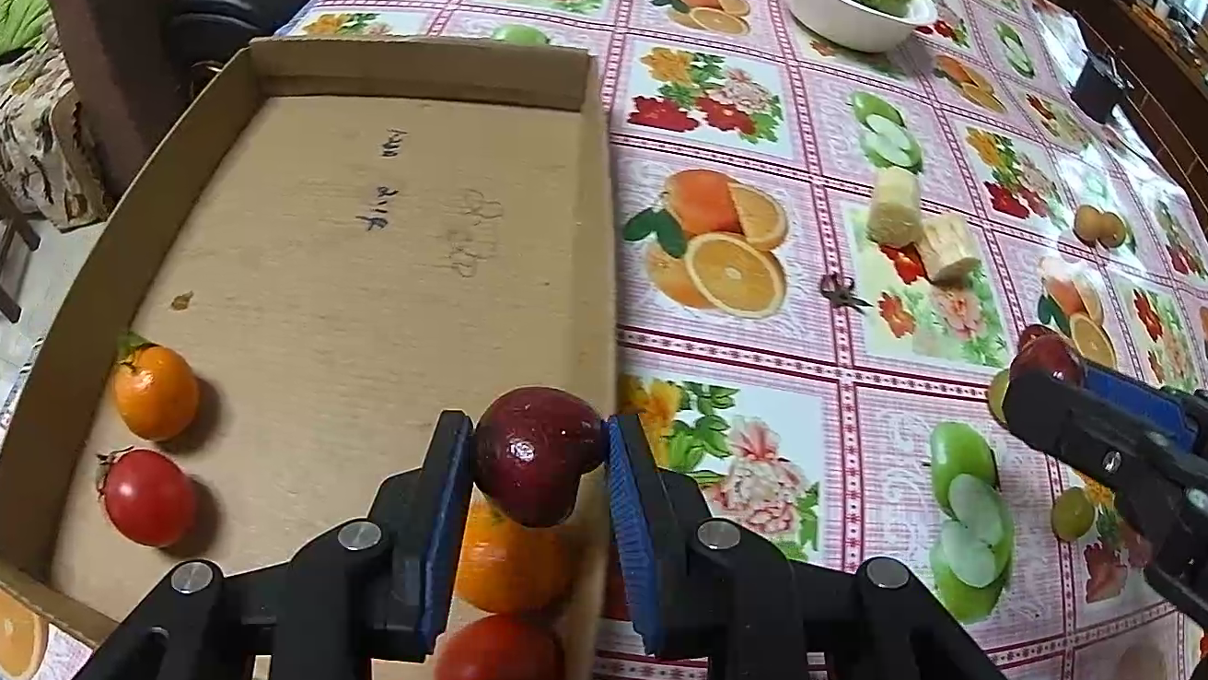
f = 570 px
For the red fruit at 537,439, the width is 2.4 cm.
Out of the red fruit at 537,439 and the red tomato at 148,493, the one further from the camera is the red tomato.
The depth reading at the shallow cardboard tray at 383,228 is 24.2 cm.
